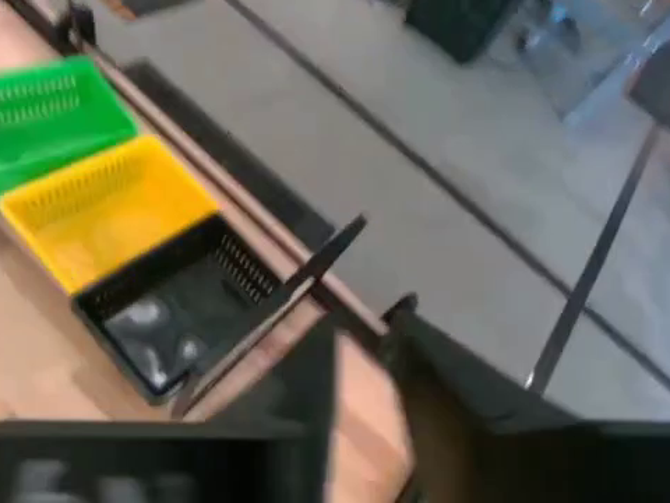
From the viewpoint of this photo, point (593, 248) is 2241 mm away.
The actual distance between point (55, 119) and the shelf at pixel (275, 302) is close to 365 mm.
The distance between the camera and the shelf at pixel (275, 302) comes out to 346 mm.
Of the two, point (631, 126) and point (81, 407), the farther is point (631, 126).
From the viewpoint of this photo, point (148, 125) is 559 mm away.
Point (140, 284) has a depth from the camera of 406 mm.
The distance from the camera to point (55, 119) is 499 mm.
